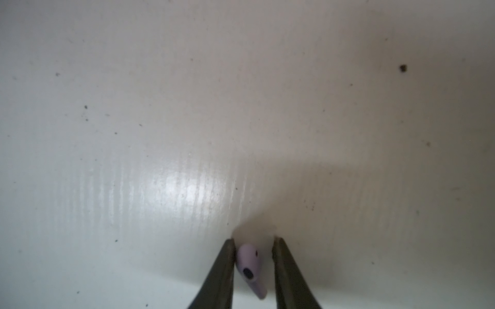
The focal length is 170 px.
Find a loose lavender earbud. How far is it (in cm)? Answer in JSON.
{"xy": [249, 267], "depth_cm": 8.7}
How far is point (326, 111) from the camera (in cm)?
8.7
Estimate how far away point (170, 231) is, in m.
0.098
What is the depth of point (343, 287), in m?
0.099
